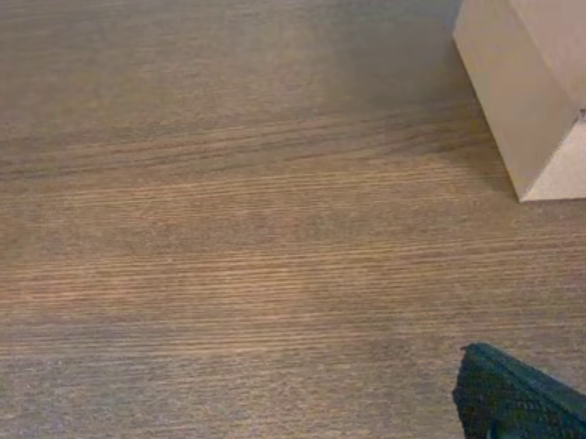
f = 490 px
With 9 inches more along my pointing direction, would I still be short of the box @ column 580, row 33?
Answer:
nope
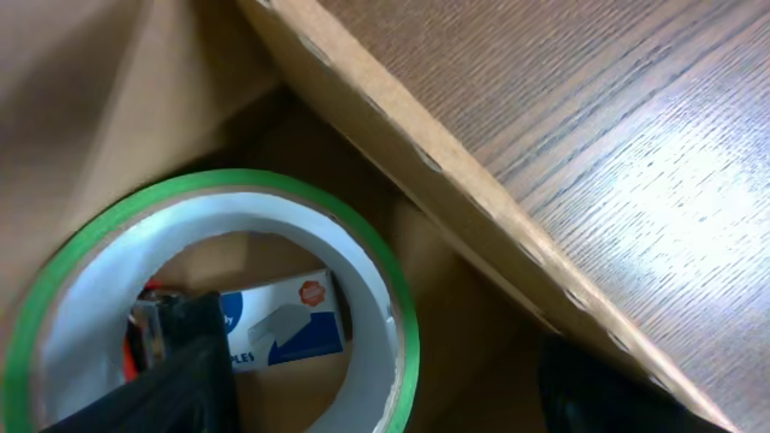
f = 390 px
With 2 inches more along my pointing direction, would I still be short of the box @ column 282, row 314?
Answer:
nope
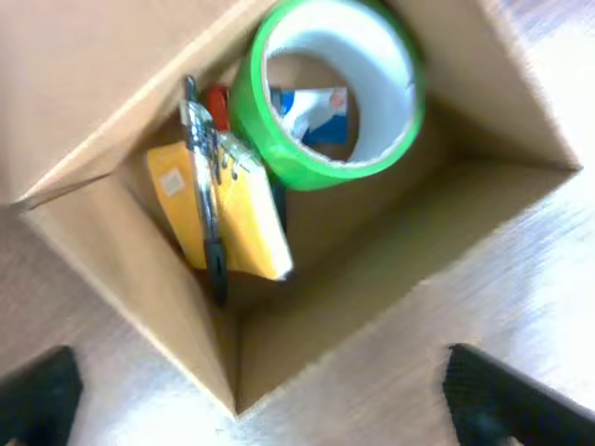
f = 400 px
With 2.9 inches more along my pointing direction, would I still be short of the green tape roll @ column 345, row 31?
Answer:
yep
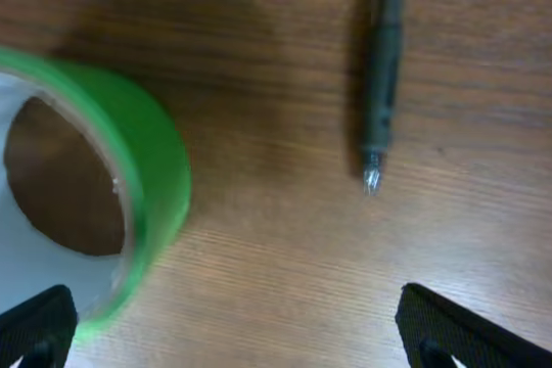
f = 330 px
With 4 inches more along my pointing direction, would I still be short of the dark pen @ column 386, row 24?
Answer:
nope
